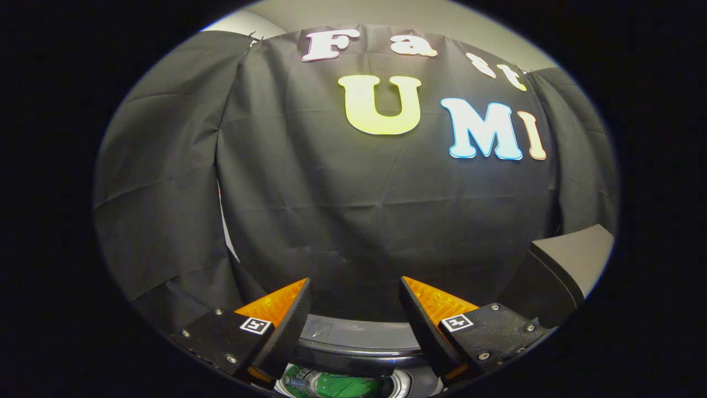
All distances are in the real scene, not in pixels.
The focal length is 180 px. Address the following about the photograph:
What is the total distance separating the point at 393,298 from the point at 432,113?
0.819 m

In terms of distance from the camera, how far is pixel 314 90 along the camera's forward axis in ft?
1.653

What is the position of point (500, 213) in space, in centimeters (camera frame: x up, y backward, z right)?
(-3.1, -55.6, 56.0)

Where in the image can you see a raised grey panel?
[574, 256]

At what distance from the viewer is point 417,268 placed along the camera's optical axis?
0.596m

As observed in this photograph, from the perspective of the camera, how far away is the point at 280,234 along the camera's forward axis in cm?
55.2

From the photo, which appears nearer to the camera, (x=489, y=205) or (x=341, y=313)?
(x=489, y=205)

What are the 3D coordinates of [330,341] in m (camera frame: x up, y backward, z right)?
(-0.252, -0.212, -0.045)

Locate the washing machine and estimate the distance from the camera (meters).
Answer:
(354, 337), 0.223 meters

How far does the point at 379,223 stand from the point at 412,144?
31.9cm

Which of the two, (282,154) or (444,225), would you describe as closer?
(282,154)

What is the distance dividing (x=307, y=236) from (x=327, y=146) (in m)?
0.334

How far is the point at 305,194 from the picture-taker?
545mm

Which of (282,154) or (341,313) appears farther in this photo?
(341,313)

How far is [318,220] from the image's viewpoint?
56.2 cm

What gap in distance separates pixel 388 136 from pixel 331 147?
18.8 centimetres

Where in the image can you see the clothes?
(342, 386)

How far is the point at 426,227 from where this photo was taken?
576 millimetres

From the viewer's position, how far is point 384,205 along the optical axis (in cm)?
56.4

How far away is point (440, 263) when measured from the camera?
594 mm
